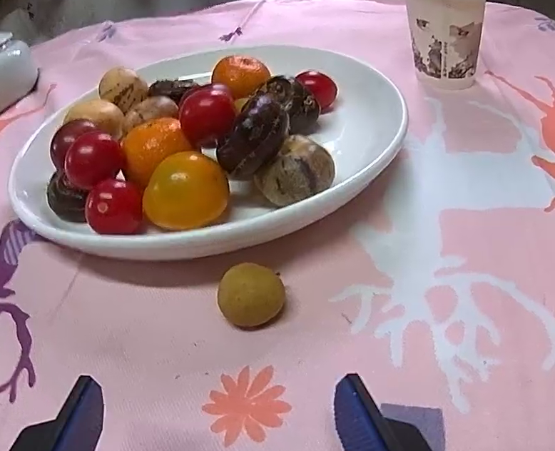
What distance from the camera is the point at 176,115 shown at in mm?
275

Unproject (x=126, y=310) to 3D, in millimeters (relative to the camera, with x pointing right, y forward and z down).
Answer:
(-70, 192, 39)

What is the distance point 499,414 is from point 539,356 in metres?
0.032

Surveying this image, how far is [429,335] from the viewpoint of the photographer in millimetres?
166

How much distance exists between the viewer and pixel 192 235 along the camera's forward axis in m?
0.172

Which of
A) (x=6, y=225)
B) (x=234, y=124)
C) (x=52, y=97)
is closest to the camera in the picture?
(x=234, y=124)

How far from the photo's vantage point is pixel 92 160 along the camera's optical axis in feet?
0.690

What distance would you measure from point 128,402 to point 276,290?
7.5 cm

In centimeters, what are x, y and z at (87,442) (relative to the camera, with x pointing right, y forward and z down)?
(-4.8, 9.5, 5.6)

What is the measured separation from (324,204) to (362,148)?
0.280ft

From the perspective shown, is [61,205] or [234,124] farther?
[61,205]

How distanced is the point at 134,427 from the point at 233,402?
0.130 feet

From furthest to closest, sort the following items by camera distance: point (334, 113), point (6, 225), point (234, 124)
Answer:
point (334, 113) > point (6, 225) > point (234, 124)

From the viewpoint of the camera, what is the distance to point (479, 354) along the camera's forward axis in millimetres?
155

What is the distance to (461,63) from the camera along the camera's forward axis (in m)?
0.311

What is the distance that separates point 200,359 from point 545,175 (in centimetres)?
21.8

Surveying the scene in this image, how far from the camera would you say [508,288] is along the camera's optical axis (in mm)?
175

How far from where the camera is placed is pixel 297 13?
0.502m

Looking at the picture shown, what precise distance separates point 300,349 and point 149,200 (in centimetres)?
10.2

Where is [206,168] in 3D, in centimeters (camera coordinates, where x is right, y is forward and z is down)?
(-3.3, 20.5, -2.7)

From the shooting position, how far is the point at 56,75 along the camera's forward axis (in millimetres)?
464

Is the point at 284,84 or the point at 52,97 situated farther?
the point at 52,97

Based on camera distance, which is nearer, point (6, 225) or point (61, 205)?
point (61, 205)
